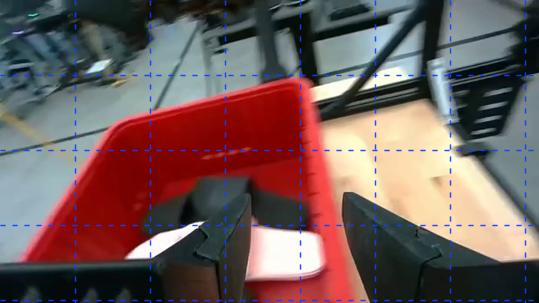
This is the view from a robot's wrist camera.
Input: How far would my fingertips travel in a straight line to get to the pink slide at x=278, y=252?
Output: 14.8 inches
